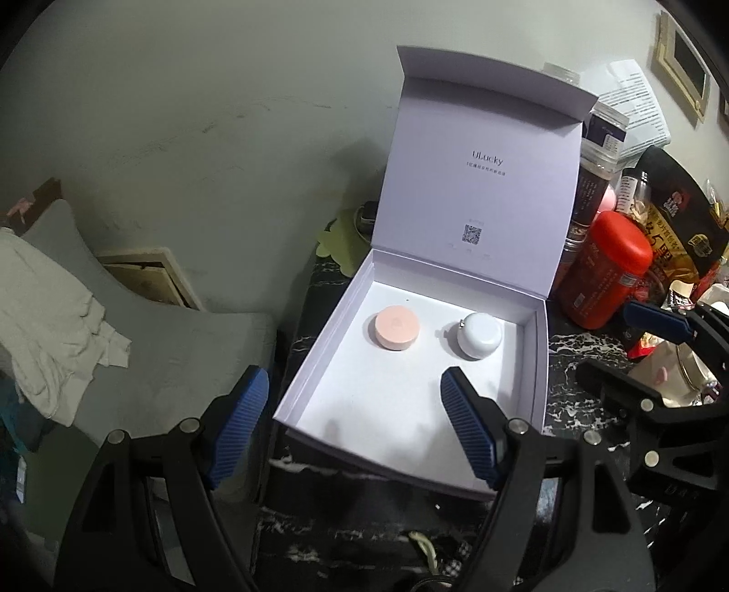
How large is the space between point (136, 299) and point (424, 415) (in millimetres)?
771

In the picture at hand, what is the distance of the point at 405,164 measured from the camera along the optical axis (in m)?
0.296

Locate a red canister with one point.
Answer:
[606,269]

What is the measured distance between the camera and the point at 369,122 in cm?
37.0

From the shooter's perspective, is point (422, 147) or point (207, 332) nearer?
point (422, 147)

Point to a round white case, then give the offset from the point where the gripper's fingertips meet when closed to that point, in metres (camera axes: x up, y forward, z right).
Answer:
[480,336], offset (-0.013, 0.146, 0.133)

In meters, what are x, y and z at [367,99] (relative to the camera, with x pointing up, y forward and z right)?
(0.284, 0.343, 0.018)

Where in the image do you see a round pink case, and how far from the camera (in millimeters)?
[395,327], 303 millimeters

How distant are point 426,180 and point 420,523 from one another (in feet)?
1.163

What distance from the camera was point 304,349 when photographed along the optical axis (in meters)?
0.314

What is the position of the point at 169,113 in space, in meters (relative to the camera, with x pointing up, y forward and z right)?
(0.327, 0.349, -0.342)

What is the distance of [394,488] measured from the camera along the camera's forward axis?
0.211m

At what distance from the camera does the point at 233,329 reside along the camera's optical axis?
2.203 ft

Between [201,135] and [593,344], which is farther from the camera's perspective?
[201,135]

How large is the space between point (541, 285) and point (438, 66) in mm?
279

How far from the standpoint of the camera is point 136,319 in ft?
1.919

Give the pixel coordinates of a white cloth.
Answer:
(50, 310)

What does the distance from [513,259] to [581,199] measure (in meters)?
0.127

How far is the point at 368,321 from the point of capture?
1.094 feet

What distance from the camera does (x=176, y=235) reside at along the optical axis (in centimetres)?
57.0

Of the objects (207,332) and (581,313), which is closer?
(581,313)

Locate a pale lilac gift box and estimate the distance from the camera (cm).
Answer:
[315, 355], 25.4 cm
